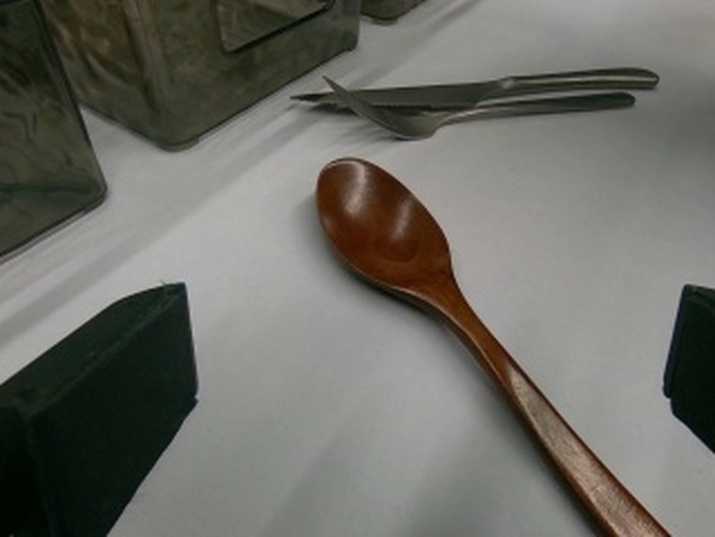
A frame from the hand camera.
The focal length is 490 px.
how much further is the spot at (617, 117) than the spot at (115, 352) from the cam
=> Approximately 0.196m
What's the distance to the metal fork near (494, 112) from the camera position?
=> Approximately 0.253m
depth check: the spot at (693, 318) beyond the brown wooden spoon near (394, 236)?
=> No
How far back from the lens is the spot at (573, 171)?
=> Approximately 0.227m
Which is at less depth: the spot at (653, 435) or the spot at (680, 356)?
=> The spot at (680, 356)
